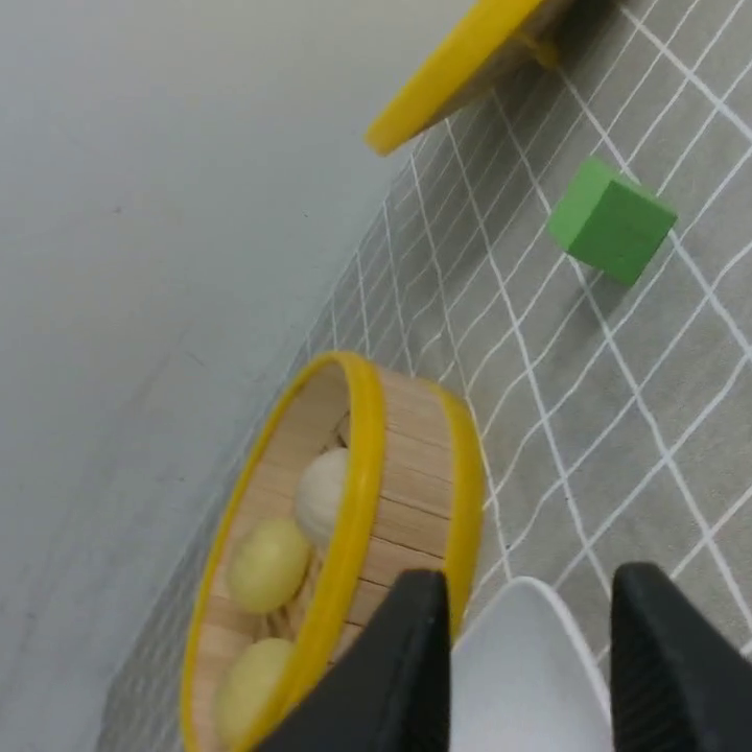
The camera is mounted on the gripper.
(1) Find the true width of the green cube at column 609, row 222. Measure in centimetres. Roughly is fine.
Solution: 5
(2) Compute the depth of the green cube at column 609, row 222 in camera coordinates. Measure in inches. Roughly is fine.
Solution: 15
